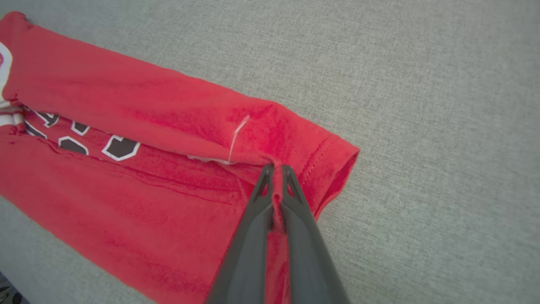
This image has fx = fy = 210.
real distance the point at (187, 70) to the point at (150, 185):
99 mm
real distance the point at (115, 136) to the point at (55, 220):
81 mm
real distance the point at (71, 146) to the point at (44, 82):
81 mm
farther from lens, the point at (107, 207) or the point at (187, 70):
the point at (187, 70)
the point at (44, 82) or the point at (55, 220) farther away:
the point at (44, 82)
the point at (150, 185) depth from viewpoint:
154 mm
distance from camera to the point at (71, 146):
170 mm
depth reading for the point at (115, 136):
164 mm
